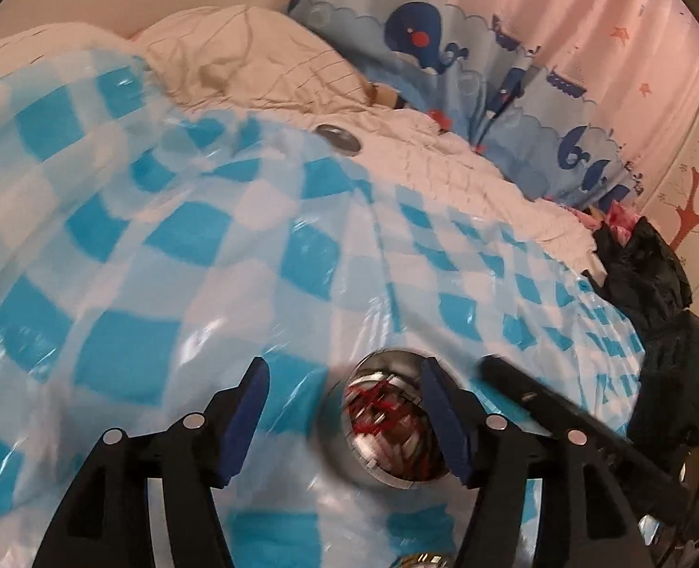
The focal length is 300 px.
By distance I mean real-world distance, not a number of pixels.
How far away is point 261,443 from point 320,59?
0.93m

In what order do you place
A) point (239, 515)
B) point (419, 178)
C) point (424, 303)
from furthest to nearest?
point (419, 178) → point (424, 303) → point (239, 515)

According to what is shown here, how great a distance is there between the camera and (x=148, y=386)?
0.12 m

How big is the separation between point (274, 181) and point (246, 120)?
0.533 ft

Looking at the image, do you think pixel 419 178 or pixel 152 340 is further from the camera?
pixel 419 178

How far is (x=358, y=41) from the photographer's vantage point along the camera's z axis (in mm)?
695

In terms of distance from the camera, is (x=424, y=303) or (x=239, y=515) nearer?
(x=239, y=515)

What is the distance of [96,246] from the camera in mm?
180

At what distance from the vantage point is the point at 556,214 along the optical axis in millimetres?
824

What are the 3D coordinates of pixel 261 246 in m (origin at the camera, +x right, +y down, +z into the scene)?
(-0.063, -0.027, 0.207)

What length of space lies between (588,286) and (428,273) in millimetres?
711

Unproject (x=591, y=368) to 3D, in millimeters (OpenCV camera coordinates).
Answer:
(392, 134, 346)

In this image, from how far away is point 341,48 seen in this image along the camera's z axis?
71.6 centimetres

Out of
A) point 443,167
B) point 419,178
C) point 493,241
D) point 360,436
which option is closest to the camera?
point 360,436

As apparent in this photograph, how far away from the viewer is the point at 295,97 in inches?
23.28

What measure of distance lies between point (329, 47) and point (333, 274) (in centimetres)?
84.1

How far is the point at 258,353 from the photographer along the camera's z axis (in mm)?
175

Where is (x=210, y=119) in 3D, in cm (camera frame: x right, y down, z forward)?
(-18.8, -22.6, 33.0)

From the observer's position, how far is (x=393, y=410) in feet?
0.66

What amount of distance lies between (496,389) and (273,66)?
30.25 inches

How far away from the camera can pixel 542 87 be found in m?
0.67

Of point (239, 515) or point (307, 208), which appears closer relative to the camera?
point (239, 515)

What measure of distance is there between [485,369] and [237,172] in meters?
0.27
